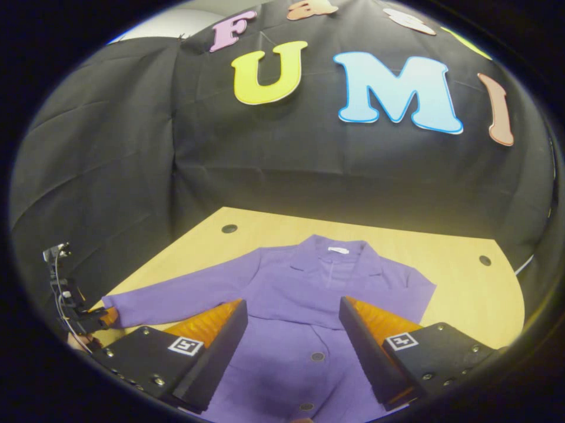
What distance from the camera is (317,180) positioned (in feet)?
1.839

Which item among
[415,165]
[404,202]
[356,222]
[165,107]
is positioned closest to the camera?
[415,165]

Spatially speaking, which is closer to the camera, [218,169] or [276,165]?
[276,165]

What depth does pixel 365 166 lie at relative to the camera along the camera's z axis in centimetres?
47.5

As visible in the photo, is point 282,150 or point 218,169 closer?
point 282,150

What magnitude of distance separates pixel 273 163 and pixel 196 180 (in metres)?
0.428

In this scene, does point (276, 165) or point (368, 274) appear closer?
point (368, 274)

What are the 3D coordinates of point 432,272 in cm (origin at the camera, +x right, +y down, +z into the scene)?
(35.0, 16.0, 31.5)

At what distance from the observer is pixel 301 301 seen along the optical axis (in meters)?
0.307

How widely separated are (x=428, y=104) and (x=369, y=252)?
1.544ft

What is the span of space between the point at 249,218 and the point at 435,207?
0.608 metres

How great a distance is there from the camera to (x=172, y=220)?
910mm

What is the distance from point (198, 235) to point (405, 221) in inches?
25.67

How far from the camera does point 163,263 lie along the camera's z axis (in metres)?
0.430

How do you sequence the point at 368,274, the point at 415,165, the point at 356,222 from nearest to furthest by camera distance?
the point at 368,274 → the point at 415,165 → the point at 356,222

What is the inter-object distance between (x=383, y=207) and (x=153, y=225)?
101.5cm

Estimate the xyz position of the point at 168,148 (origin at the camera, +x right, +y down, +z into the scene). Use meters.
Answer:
(-0.567, -0.357, 0.764)

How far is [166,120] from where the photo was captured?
686mm

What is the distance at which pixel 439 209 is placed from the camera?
41.3 centimetres

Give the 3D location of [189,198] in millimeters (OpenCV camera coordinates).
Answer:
(-487, -77, 899)

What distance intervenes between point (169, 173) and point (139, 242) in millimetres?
425

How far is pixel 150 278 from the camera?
37.0 centimetres

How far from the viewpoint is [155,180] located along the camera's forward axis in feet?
2.496
